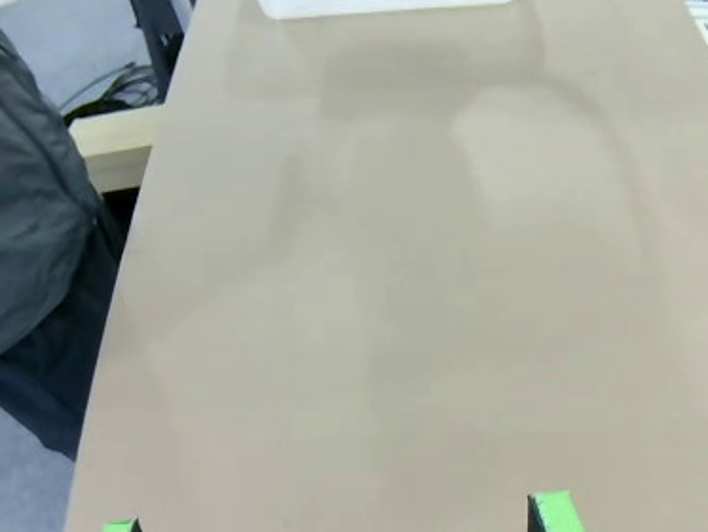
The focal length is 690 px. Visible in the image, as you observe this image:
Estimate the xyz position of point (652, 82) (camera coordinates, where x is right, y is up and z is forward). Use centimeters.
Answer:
(30.4, 19.2, 64.8)

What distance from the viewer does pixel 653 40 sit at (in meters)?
0.685

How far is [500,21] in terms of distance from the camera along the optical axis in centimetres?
72.3

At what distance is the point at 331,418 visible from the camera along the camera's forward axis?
1.590 ft

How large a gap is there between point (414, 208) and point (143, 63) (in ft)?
6.549

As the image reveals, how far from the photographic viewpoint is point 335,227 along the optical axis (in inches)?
22.98

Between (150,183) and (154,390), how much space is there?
0.224 metres

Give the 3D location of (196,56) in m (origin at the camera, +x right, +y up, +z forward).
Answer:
(-0.178, 0.243, 0.756)

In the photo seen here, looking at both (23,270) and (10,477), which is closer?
(23,270)

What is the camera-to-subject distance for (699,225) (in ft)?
1.780

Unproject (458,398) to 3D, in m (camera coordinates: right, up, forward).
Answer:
(0.075, -0.093, 0.482)

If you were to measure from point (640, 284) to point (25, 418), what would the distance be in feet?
2.454

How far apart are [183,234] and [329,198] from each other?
13.4cm

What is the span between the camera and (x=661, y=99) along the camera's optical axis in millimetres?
632

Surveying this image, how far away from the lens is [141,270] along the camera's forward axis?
0.586 m

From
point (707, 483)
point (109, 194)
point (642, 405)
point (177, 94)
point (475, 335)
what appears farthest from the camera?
point (109, 194)

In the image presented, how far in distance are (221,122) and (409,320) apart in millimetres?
302

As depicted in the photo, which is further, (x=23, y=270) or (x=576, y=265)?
(x=23, y=270)

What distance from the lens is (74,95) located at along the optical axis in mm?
2252

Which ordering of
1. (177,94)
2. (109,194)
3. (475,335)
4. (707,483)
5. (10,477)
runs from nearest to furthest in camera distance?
(707,483) → (475,335) → (177,94) → (10,477) → (109,194)

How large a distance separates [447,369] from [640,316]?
15.8cm

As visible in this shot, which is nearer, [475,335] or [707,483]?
[707,483]

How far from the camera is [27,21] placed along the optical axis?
2640mm
